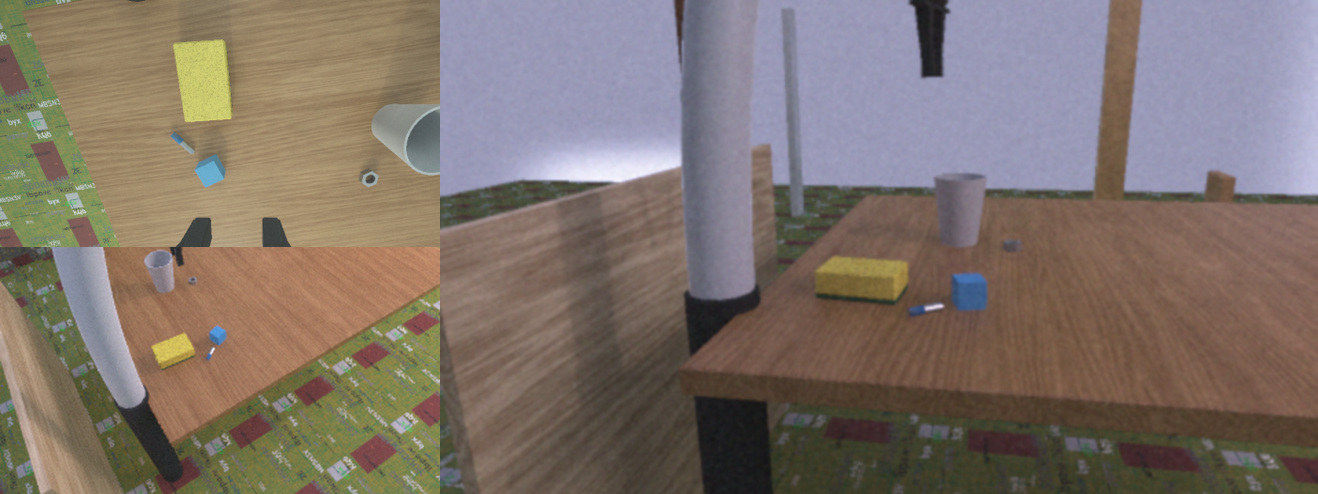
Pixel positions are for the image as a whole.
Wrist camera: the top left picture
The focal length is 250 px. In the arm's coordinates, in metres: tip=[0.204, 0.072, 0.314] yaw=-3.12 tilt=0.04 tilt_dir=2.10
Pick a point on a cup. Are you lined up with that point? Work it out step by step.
Cup: pixel (429, 137)
Spot straight below the gripper: (244, 130)
Error right in the picture ≈ 0.267 m
Error up in the picture ≈ -0.001 m
Picture right, in the arm's axes = (cos(yaw), sin(yaw)) = (cos(-3.12), sin(-3.12)) = (-1.000, -0.022)
Picture up, in the arm's axes = (-sin(yaw), cos(yaw)) = (0.022, -1.000)
Move = error right × picture right + error up × picture up = 0.267 × (-1.000, -0.022) + (-0.001) × (0.022, -1.000) = (-0.267, -0.005) m
New position = tip + move = (0.204, 0.072) + (-0.267, -0.005) = (-0.063, 0.067) m
Length of the move = √((-0.267)² + (-0.005)²) = 0.267 m
Lined up (within 0.02 m)? 0.267 ≥ 0.02, so no
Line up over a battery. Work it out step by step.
Battery: pixel (182, 143)
Spot straight below the gripper: (244, 130)
Error right in the picture ≈ -0.098 m
Error up in the picture ≈ -0.018 m
Picture right, in the arm's axes = (cos(yaw), sin(yaw)) = (cos(-3.12), sin(-3.12)) = (-1.000, -0.022)
Picture up, in the arm's axes = (-sin(yaw), cos(yaw)) = (0.022, -1.000)
Move = error right × picture right + error up × picture up = -0.098 × (-1.000, -0.022) + (-0.018) × (0.022, -1.000) = (0.098, 0.020) m
New position = tip + move = (0.204, 0.072) + (0.098, 0.020) = (0.302, 0.092) m
Length of the move = √(0.098² + 0.020²) = 0.100 m
Lined up before the move (within 0.02 m)? 0.100 ≥ 0.02, so no
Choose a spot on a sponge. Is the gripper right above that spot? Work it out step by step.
Sponge: pixel (204, 80)
Spot straight below the gripper: (244, 130)
Error right in the picture ≈ -0.052 m
Error up in the picture ≈ 0.078 m
Picture right, in the arm's axes = (cos(yaw), sin(yaw)) = (cos(-3.12), sin(-3.12)) = (-1.000, -0.022)
Picture up, in the arm's axes = (-sin(yaw), cos(yaw)) = (0.022, -1.000)
Move = error right × picture right + error up × picture up = -0.052 × (-1.000, -0.022) + 0.078 × (0.022, -1.000) = (0.054, -0.077) m
New position = tip + move = (0.204, 0.072) + (0.054, -0.077) = (0.258, -0.005) m
Length of the move = √(0.054² + (-0.077)²) = 0.094 m
Lined up (within 0.02 m)? 0.094 ≥ 0.02, so no
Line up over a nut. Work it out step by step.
Nut: pixel (370, 180)
Spot straight below the gripper: (244, 130)
Error right in the picture ≈ 0.218 m
Error up in the picture ≈ -0.089 m
Picture right, in the arm's axes = (cos(yaw), sin(yaw)) = (cos(-3.12), sin(-3.12)) = (-1.000, -0.022)
Picture up, in the arm's axes = (-sin(yaw), cos(yaw)) = (0.022, -1.000)
Move = error right × picture right + error up × picture up = 0.218 × (-1.000, -0.022) + (-0.089) × (0.022, -1.000) = (-0.220, 0.084) m
New position = tip + move = (0.204, 0.072) + (-0.220, 0.084) = (-0.016, 0.156) m
Length of the move = √((-0.220)² + 0.084²) = 0.235 m
Lined up before the move (within 0.02 m)? 0.235 ≥ 0.02, so no
